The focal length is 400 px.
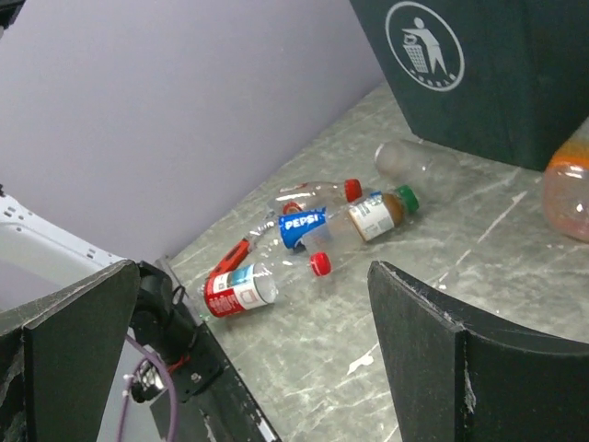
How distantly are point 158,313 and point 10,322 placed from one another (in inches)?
18.52

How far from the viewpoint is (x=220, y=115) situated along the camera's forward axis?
0.82m

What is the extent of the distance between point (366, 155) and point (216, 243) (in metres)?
0.34

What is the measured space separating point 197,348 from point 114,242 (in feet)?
1.08

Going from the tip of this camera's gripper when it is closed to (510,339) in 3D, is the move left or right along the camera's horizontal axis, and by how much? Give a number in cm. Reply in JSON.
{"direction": "right", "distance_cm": 5.5}

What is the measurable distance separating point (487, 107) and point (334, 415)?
0.42 metres

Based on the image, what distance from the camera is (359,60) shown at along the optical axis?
96.6 cm

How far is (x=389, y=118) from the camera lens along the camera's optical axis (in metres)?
0.84

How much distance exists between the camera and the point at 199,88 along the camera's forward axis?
2.569 feet

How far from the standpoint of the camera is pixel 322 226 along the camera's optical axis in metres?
0.61

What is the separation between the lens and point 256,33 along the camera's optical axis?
81.3 cm

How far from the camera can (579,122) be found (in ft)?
1.72

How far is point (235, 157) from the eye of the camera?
86.8 centimetres

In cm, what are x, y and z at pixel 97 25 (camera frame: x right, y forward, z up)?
(-33.9, 65.8, 33.6)

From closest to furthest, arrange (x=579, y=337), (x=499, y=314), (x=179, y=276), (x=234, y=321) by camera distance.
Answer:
(x=579, y=337), (x=499, y=314), (x=234, y=321), (x=179, y=276)

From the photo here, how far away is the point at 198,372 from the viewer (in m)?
0.55

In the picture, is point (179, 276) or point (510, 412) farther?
point (179, 276)

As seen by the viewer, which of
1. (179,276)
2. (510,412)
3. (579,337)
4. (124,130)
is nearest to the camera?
(510,412)

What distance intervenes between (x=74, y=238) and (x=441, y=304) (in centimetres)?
49.6

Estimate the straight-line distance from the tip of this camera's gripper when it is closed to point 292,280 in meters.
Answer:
0.47

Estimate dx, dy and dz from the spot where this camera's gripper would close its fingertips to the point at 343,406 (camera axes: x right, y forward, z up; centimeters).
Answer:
(6.8, 28.4, -18.1)

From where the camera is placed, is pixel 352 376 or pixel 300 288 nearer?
pixel 352 376

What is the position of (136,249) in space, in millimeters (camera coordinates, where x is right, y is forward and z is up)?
(-330, 811, -58)

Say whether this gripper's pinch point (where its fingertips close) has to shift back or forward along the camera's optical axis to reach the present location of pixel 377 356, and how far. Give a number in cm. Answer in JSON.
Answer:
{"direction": "forward", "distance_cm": 30.8}

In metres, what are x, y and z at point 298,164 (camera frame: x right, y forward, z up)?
(0.007, 0.887, 0.125)

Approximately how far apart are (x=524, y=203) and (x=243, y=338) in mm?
415

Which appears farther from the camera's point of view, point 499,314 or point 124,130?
point 124,130
